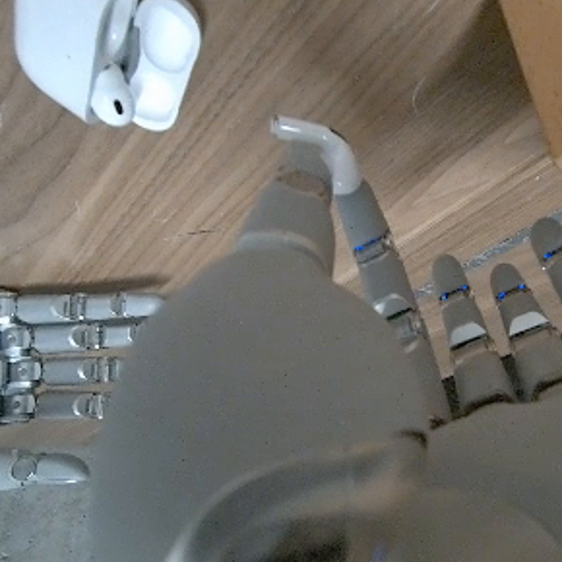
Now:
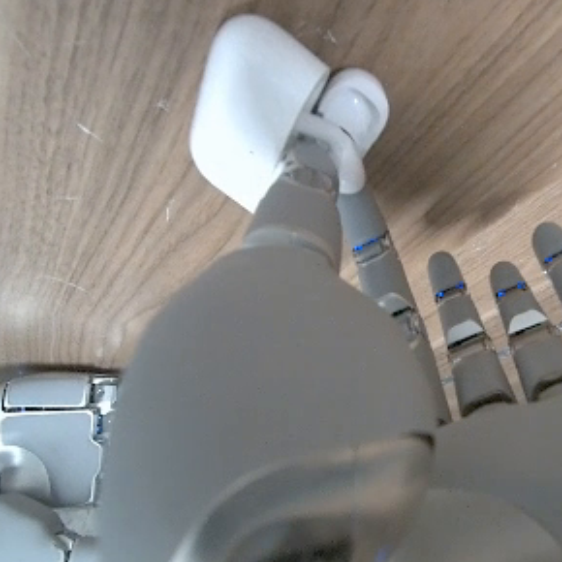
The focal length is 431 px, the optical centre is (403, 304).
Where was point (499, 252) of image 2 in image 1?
hidden
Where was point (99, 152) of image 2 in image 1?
out of view
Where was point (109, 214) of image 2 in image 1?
out of view
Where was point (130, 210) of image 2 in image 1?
out of view
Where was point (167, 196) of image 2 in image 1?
out of view
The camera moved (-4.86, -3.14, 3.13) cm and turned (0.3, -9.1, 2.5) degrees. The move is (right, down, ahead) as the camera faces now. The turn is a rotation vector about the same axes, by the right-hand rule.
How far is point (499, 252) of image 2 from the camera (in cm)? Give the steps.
Same point in image 1: hidden, so can't triangulate
Depth ≈ 25.5 cm
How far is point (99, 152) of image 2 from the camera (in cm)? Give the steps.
Same point in image 1: out of view, so can't triangulate
Depth ≈ 15.9 cm
